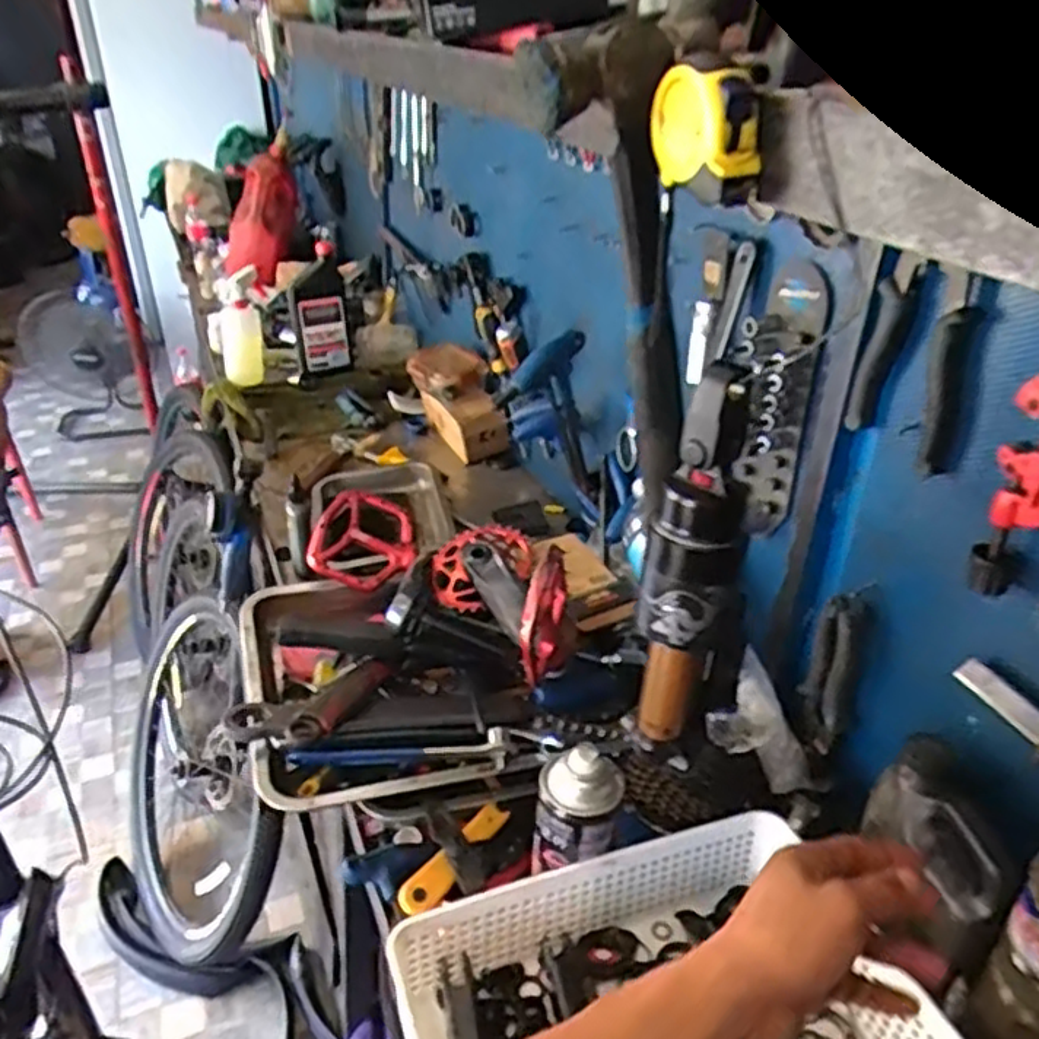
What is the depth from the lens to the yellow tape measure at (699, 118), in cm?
42.3
